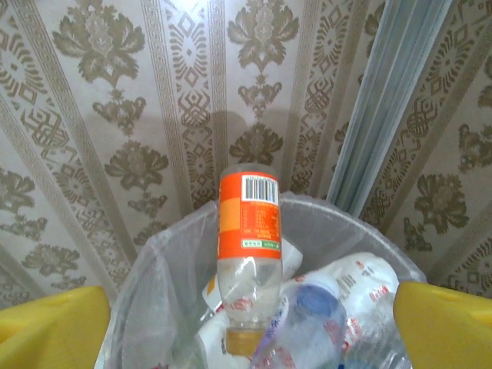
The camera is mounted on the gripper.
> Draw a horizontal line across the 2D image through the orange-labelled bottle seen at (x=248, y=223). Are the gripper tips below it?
yes
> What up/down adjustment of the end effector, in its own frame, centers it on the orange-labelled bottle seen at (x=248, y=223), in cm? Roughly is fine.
6 cm down
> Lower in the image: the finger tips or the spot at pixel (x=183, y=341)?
the spot at pixel (x=183, y=341)
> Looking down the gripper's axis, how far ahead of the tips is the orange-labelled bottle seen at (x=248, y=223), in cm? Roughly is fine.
approx. 14 cm
